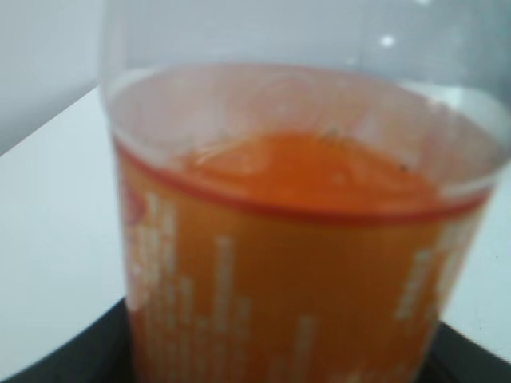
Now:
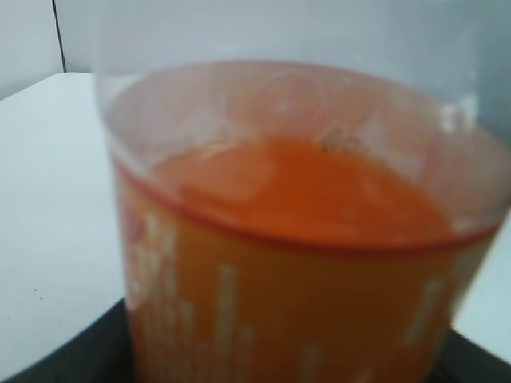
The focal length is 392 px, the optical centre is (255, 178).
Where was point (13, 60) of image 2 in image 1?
[81, 66]
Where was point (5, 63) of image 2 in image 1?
[75, 70]
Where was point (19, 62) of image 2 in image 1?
[86, 68]
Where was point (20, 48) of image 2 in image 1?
[86, 54]
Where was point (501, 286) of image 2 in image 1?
out of view
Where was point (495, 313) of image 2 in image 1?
out of view
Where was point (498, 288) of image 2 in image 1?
out of view
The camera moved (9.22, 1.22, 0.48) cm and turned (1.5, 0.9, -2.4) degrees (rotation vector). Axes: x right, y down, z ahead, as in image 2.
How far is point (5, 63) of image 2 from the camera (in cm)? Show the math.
Same point in image 1: (75, 70)
Lens distortion: small
With the camera's turn undone = (75, 70) rotated by (-1.5, -0.9, 2.4) degrees = (73, 73)
Parallax in x = 73 - 5 = 68 px
Pixels from centre = 73 - 255 = -182 px
Depth = (focal length * move right - pixels from centre * move ahead) / parallax = (392 * 9.22 - (-182) * 0.48) / 68 = (3614.24 - (-87.36)) / 68 = 3701.6 / 68 = 54.4 cm
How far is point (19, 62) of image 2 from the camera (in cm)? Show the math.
Same point in image 1: (86, 68)
Lens distortion: small
With the camera's turn undone = (86, 68) rotated by (-1.5, -0.9, 2.4) degrees = (84, 71)
Parallax in x = 84 - 19 = 65 px
Pixels from centre = 84 - 255 = -171 px
Depth = (focal length * move right - pixels from centre * move ahead) / parallax = (392 * 9.22 - (-171) * 0.48) / 65 = (3614.24 - (-82.08)) / 65 = 3696.32 / 65 = 56.9 cm
